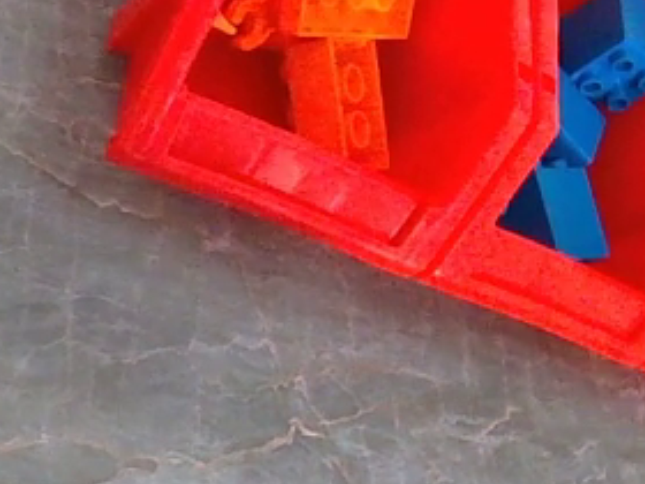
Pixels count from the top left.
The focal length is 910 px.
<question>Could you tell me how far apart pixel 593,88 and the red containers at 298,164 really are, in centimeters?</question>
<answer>17.6 cm</answer>
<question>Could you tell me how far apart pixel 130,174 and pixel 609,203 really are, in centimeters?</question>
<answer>22.1 cm</answer>
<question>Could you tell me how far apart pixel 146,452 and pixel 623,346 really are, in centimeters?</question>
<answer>20.1 cm</answer>
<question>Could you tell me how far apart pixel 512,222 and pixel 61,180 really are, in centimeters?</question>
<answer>18.4 cm</answer>
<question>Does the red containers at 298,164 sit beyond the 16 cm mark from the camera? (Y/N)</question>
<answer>Y</answer>
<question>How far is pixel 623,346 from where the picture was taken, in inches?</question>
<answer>14.7 in</answer>
